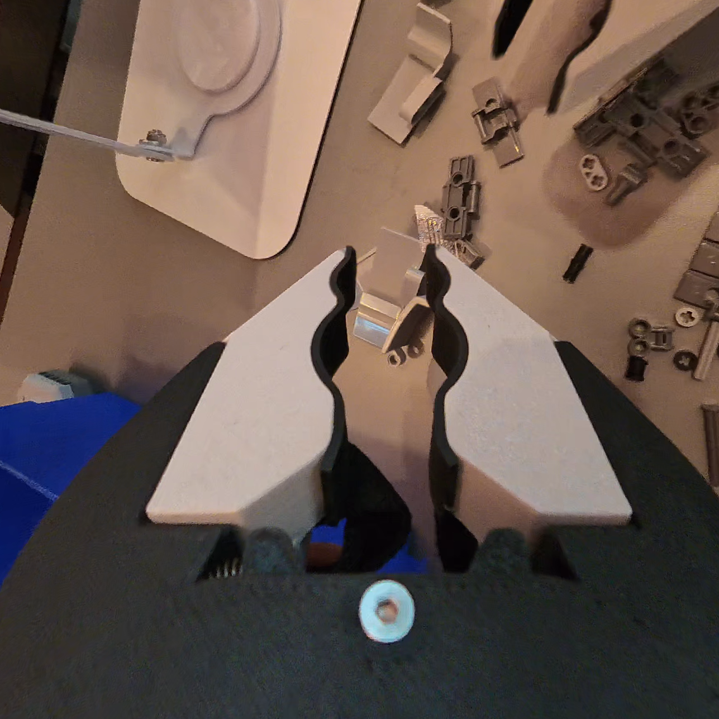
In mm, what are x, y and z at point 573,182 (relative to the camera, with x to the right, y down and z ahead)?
(91, -75, 175)

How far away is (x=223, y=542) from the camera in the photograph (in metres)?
0.067

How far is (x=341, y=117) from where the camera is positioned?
0.223 meters

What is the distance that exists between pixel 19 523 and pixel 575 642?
0.404 metres

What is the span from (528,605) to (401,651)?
15 mm

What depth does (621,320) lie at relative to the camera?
17.8 cm

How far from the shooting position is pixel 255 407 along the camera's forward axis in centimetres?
8.2

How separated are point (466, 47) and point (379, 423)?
0.191m

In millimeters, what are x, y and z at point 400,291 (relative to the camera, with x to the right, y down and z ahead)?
(21, -35, 220)

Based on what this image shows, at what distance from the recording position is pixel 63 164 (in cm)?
35.4

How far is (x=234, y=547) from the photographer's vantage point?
0.225 feet

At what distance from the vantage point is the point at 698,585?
0.056m

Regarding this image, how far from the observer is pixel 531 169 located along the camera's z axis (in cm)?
18.3

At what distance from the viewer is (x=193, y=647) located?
0.052 m

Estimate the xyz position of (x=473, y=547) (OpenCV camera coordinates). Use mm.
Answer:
(58, 91, 236)
